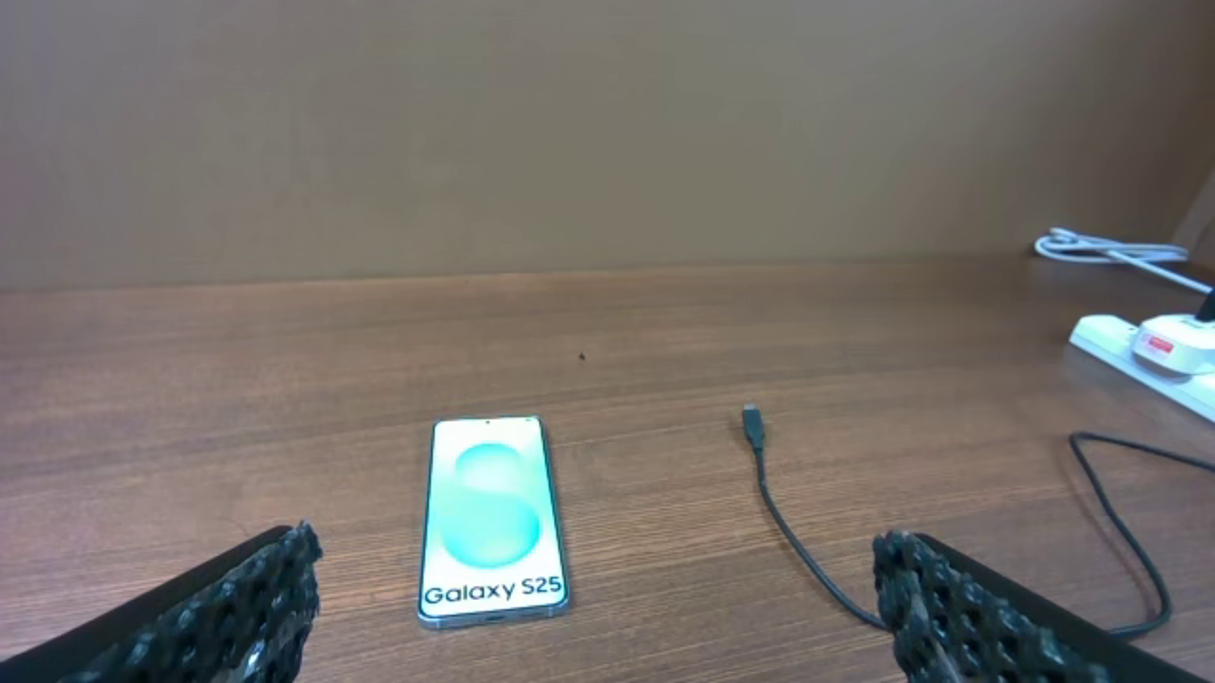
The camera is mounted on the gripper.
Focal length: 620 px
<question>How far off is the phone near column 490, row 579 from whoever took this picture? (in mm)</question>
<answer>The depth is 292 mm.</answer>
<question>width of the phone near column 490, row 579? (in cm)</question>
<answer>Close to 6.8 cm.</answer>
